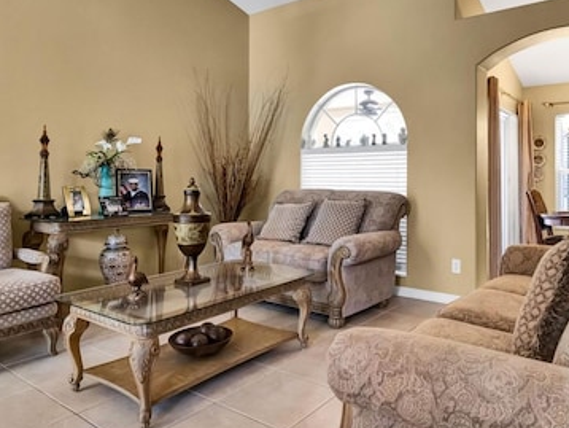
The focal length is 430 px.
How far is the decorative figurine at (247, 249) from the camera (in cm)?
305.8
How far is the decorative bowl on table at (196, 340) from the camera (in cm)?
243.2
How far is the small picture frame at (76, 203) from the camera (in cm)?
357.6
